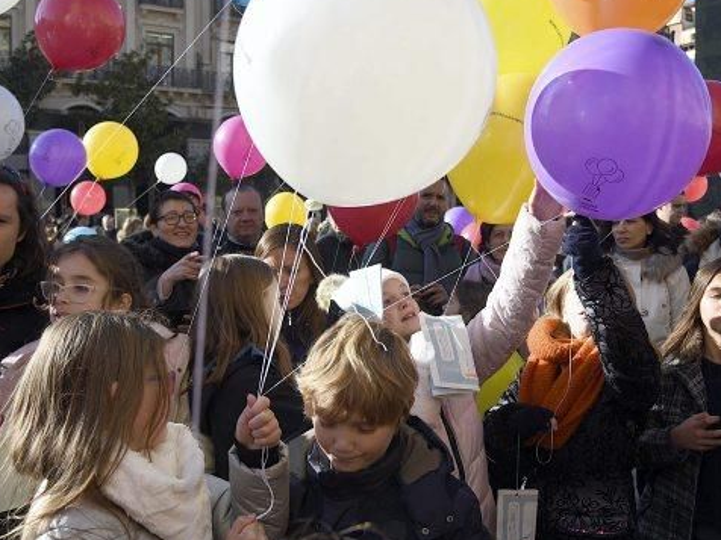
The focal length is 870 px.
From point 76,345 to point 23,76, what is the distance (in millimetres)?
22883

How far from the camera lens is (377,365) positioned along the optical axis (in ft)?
6.44

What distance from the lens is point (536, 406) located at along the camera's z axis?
7.89 ft

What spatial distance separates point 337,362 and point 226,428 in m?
0.73

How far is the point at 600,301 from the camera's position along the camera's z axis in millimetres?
2282

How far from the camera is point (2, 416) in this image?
207 cm

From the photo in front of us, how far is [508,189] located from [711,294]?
78cm

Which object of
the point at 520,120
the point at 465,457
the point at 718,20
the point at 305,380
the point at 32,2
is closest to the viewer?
the point at 305,380

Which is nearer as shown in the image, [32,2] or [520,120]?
[520,120]

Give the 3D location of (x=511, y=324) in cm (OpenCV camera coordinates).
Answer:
(44, 16, 250)

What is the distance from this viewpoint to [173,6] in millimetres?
31182

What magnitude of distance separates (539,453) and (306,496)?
2.63 feet

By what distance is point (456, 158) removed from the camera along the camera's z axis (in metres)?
2.28

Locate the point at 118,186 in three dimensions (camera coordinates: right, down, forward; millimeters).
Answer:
(-7568, -2618, 28180)

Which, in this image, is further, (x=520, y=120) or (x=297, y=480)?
(x=520, y=120)

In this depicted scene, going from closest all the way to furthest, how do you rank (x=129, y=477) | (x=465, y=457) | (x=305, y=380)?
(x=129, y=477) → (x=305, y=380) → (x=465, y=457)

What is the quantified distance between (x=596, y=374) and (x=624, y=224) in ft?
6.29

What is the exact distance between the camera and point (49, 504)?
1718mm

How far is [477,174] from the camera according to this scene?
3058 millimetres

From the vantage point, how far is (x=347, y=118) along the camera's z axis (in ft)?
6.67

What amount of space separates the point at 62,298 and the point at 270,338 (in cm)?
60

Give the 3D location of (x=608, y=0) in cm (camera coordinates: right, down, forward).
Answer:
(82, -89, 282)

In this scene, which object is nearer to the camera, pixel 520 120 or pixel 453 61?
pixel 453 61
